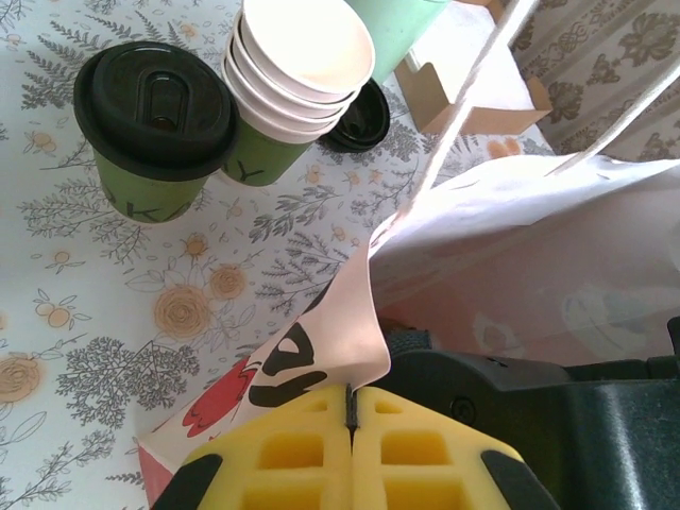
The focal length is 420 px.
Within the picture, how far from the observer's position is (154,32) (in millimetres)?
383

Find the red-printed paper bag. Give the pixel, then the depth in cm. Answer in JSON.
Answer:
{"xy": [319, 340], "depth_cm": 11.1}

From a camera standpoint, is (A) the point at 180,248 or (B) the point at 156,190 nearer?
(B) the point at 156,190

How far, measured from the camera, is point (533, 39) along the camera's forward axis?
0.670 m

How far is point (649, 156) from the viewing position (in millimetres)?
619

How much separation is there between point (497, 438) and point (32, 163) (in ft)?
1.152

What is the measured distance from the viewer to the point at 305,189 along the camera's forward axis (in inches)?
15.82

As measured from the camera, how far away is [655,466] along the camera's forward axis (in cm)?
8.0

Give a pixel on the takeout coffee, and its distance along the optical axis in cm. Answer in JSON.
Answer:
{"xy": [154, 122], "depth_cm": 22.4}

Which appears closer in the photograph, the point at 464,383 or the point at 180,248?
the point at 464,383

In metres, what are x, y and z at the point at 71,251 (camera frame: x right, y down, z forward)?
(-0.192, -0.003, 0.289)

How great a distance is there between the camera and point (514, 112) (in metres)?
0.544

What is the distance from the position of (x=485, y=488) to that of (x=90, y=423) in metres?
0.284

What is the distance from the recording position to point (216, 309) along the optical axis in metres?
0.323

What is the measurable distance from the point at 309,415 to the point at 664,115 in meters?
0.727

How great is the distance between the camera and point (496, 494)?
0.176 feet

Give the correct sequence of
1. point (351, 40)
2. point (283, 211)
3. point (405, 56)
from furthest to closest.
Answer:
point (405, 56) > point (283, 211) > point (351, 40)

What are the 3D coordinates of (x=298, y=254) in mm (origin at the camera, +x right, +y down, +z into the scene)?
(-41, -1, 373)

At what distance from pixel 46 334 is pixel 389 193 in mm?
328
